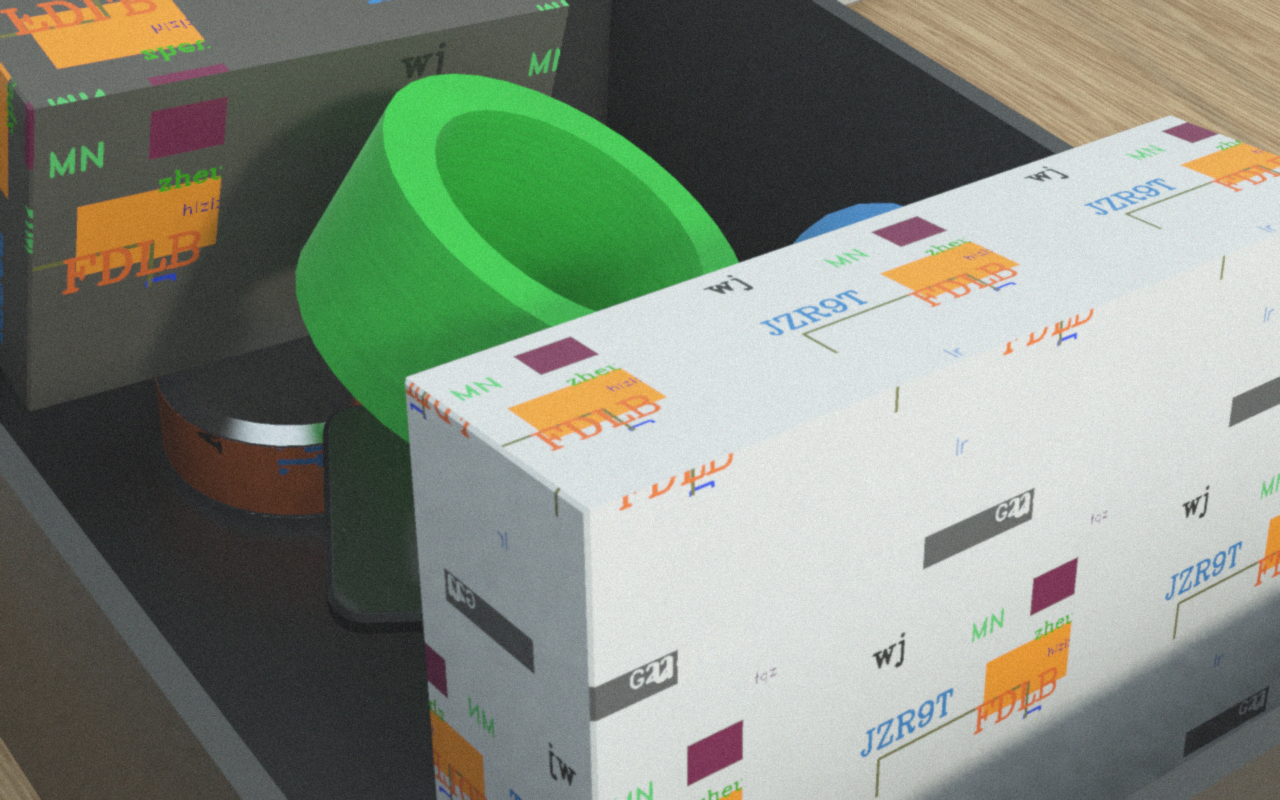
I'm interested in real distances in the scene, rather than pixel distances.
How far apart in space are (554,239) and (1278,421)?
0.20 meters

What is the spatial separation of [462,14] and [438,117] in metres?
0.06

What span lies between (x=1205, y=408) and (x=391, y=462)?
20.7 cm

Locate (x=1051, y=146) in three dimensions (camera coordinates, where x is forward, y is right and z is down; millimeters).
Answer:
(592, 114, -70)

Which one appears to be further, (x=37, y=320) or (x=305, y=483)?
(x=305, y=483)

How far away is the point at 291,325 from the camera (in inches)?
23.93

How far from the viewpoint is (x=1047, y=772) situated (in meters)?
0.48

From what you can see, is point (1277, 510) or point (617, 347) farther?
point (1277, 510)

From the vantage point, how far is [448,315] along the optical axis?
0.49m

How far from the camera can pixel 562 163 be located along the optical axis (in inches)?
22.07

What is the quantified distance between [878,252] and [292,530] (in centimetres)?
24.7

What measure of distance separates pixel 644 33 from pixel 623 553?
40.0cm

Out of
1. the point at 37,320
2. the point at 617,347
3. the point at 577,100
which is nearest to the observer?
the point at 617,347

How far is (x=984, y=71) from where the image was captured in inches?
34.35

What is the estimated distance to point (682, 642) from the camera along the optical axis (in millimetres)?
386

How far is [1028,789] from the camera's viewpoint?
1.562ft

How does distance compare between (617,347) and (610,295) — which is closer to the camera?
(617,347)

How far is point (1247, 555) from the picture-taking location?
0.49 meters

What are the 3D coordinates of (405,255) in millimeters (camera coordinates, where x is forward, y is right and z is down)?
(490, -54, -33)

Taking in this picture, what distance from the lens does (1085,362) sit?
42.7 centimetres

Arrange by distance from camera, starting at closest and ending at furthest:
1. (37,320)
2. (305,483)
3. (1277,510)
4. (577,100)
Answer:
(1277,510) < (37,320) < (305,483) < (577,100)

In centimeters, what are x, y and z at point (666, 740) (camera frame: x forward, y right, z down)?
(39.4, 0.5, 6.3)

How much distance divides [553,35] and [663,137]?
0.16 meters
